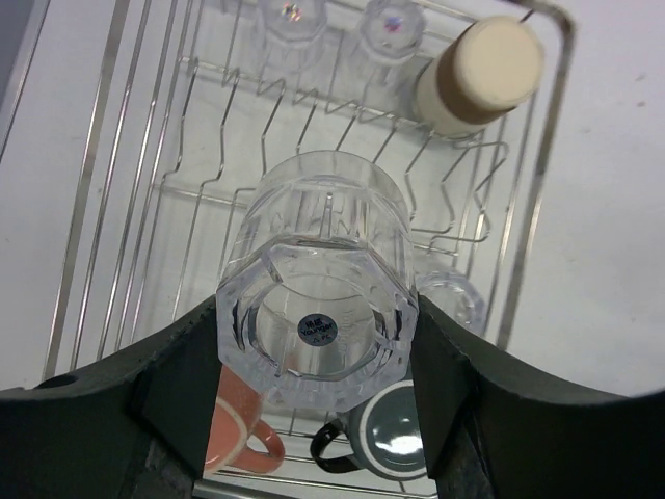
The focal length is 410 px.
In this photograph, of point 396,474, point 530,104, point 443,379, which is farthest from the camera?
point 530,104

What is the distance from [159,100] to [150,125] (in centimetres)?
2.4

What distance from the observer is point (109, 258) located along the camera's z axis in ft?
1.17

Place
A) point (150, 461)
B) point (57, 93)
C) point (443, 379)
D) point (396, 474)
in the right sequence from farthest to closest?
point (57, 93) > point (396, 474) > point (443, 379) > point (150, 461)

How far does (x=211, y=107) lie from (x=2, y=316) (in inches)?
10.07

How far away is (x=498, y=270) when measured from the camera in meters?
0.41

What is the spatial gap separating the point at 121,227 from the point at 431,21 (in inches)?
13.74

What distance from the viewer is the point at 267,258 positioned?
122 millimetres

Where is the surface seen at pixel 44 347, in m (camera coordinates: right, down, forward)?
(-0.259, 0.083, 0.352)

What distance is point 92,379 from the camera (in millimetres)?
76

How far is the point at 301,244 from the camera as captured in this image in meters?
0.12

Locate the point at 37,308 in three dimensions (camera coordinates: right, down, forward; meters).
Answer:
(-0.263, 0.048, 0.349)

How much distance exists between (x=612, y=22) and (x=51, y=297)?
611 mm

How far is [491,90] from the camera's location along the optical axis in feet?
0.94

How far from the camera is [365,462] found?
285 mm

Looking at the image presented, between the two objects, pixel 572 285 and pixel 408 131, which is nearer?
pixel 408 131

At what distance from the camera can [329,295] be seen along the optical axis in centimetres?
12.7

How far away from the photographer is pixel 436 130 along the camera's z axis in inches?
13.94

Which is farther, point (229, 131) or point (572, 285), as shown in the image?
point (572, 285)

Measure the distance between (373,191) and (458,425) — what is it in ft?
0.31

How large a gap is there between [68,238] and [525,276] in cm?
43.8

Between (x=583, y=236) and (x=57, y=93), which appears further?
(x=583, y=236)

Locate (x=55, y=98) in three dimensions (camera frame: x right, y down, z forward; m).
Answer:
(-0.243, -0.132, 0.343)
